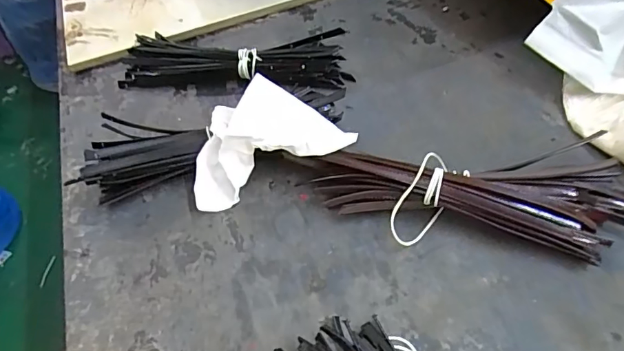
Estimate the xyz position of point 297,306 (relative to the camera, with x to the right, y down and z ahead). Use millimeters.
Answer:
(-11, 101, 352)

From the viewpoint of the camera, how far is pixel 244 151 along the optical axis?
0.395 m

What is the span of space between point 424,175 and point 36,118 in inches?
64.69

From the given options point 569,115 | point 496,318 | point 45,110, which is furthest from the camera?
point 45,110

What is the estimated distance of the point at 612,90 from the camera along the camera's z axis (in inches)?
16.72

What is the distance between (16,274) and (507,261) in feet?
4.227

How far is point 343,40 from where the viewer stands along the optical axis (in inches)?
19.85

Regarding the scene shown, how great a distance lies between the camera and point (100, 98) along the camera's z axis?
52.2cm

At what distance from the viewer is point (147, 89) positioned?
0.525 m

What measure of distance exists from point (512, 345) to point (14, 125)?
1810 mm

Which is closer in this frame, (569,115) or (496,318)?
(496,318)

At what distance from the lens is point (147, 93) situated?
0.523m

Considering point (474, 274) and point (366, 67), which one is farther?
point (366, 67)

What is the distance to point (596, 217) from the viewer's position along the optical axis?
0.360 m

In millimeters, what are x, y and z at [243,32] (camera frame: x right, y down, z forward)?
(-87, -182, 581)

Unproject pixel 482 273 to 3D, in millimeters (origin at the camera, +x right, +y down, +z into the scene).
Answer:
(132, 76, 356)

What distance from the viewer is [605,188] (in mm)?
372

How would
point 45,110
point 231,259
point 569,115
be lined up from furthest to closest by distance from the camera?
point 45,110 > point 569,115 > point 231,259

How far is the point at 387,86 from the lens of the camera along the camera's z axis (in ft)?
1.604

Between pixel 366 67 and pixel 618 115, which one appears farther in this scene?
pixel 366 67

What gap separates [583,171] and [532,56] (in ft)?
0.532

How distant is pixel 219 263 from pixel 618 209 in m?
0.323

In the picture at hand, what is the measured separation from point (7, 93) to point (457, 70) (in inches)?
69.50
